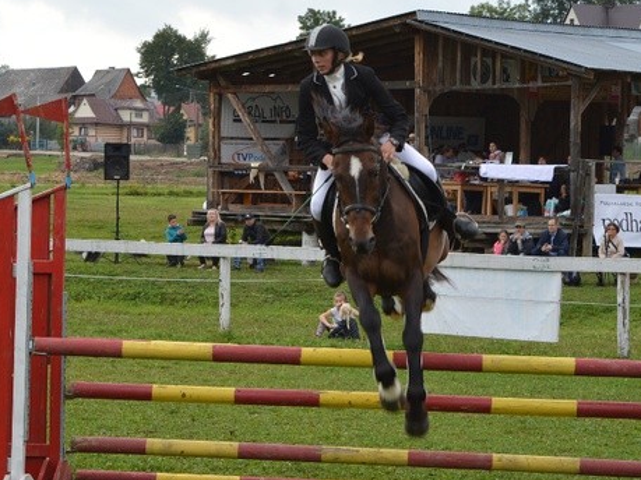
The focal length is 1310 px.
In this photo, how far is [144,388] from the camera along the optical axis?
314 inches

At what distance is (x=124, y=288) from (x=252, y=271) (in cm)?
282

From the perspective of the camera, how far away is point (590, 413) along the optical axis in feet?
25.0

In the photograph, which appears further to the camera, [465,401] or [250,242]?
[250,242]

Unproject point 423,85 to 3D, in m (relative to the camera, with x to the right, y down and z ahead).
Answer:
(2.20, -3.29, 28.13)

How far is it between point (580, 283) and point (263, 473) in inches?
553

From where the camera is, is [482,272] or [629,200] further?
[629,200]

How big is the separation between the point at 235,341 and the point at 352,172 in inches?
366

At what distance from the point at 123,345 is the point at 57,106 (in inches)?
65.8

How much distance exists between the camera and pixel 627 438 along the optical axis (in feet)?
36.4

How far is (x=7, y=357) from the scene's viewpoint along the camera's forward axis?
25.6 feet

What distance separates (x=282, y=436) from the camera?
1069cm

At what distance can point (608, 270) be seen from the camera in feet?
51.9

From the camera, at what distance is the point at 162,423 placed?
1128 centimetres

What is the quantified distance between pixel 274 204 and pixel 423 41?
5.60 metres

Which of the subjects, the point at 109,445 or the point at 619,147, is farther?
the point at 619,147

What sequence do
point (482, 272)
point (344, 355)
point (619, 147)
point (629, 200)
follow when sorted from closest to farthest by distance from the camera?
point (344, 355) → point (482, 272) → point (629, 200) → point (619, 147)

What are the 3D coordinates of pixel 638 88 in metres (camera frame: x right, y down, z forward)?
(6.63, -3.16, 27.69)

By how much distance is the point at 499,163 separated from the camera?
26867 mm

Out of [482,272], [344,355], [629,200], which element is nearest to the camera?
[344,355]

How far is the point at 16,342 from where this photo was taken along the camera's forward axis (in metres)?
7.81

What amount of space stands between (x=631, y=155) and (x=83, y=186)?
86.4 ft

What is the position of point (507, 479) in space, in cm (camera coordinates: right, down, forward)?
(131, 168, 923)
